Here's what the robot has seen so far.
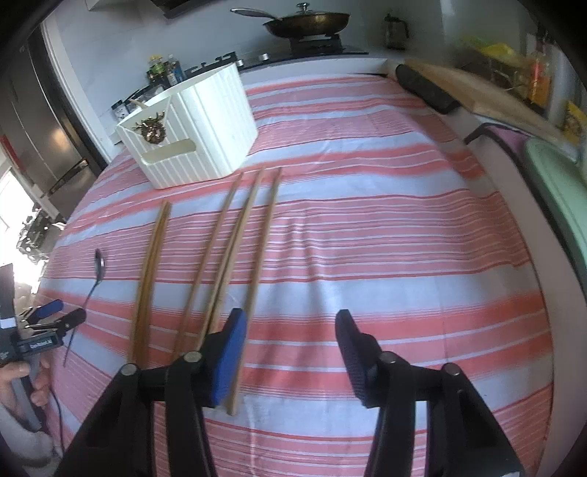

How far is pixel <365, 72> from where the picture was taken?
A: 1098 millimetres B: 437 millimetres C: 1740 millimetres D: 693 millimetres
B
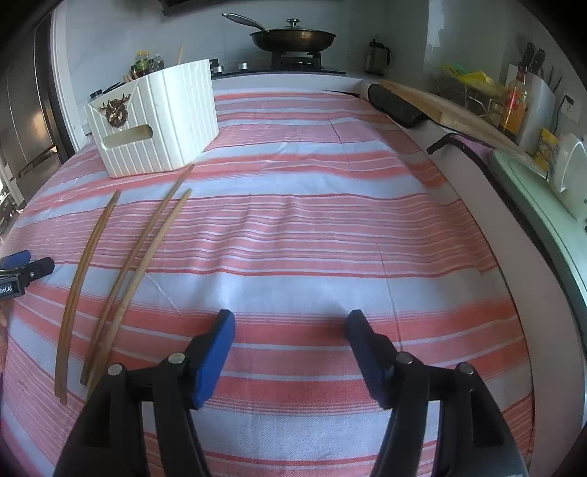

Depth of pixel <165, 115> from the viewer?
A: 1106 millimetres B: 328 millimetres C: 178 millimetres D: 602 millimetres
C
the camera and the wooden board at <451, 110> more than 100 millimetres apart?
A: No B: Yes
B
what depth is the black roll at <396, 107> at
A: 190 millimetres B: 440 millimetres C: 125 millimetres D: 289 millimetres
D
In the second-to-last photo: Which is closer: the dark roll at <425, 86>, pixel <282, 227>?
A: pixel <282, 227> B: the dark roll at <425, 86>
A
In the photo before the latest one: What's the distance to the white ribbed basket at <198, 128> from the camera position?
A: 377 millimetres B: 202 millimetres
B
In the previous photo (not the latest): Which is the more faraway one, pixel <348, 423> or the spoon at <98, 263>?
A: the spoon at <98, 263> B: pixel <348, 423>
A
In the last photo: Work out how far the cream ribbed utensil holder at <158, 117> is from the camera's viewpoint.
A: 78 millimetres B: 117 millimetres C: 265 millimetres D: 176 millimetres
D
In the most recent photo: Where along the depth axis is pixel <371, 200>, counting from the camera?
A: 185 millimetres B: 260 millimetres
A
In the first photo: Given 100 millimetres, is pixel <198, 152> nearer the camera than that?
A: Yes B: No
B
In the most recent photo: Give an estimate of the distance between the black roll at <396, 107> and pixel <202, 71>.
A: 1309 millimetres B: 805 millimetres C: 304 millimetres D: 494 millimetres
C
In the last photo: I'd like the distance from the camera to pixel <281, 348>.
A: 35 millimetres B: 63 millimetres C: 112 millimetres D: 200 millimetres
C
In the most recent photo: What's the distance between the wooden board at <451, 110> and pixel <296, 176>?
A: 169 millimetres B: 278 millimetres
B
